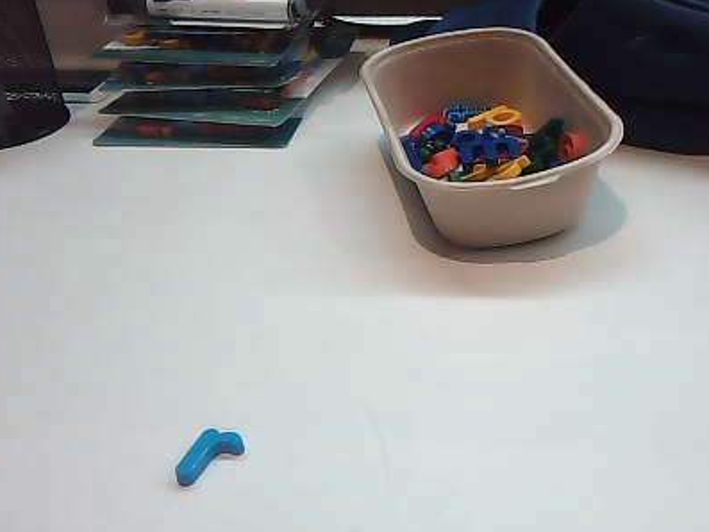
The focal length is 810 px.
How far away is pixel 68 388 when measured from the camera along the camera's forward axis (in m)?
0.349

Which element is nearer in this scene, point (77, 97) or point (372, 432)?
point (372, 432)

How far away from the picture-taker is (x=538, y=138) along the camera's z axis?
451mm

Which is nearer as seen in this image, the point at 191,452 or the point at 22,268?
the point at 191,452

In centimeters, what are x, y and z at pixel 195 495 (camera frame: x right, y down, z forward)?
(-5.5, 8.0, 29.1)

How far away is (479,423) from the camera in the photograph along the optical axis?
0.305m

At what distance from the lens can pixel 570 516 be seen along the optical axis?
10.40 inches

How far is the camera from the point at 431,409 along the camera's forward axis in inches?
12.38

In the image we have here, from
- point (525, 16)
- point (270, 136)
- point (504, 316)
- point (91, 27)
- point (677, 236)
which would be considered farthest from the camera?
point (91, 27)

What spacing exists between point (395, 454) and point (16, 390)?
162 millimetres

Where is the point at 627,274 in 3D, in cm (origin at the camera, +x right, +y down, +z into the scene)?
(13.1, 0.4, 38.0)

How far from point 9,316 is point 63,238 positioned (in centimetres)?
7.1

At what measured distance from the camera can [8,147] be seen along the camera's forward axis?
0.569 m

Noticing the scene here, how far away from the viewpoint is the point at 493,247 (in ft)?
1.346

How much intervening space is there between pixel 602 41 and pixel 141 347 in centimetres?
31.4

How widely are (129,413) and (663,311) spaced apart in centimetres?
23.0

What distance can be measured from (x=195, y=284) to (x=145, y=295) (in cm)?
2.3

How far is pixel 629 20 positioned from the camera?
46.2cm

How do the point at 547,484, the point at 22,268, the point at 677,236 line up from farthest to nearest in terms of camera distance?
the point at 22,268 → the point at 677,236 → the point at 547,484

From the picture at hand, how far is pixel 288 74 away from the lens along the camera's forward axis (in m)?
0.565

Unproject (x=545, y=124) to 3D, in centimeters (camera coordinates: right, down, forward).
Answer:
(10.7, -8.0, 45.1)

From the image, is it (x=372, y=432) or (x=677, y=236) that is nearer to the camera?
(x=372, y=432)

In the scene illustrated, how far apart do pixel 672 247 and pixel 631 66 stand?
131mm
